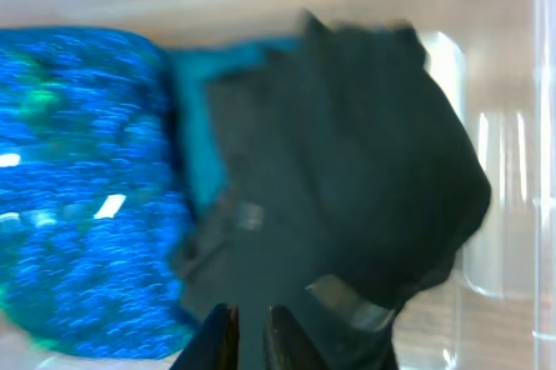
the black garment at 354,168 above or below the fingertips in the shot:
above
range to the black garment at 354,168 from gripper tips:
11.3 centimetres
